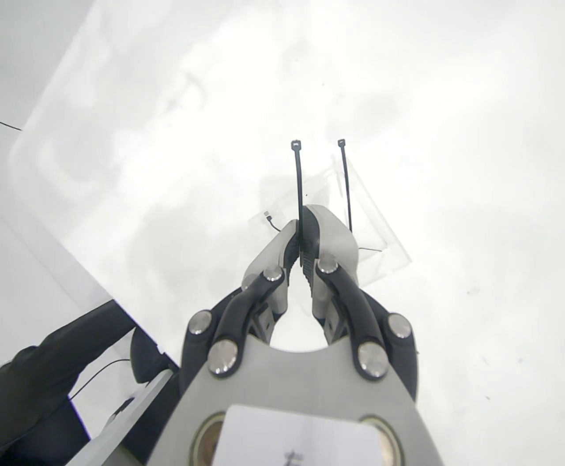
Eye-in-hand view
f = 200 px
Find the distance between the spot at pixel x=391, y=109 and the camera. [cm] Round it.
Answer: 17
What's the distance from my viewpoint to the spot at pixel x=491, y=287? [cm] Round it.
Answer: 17
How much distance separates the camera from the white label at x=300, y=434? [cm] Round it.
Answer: 4
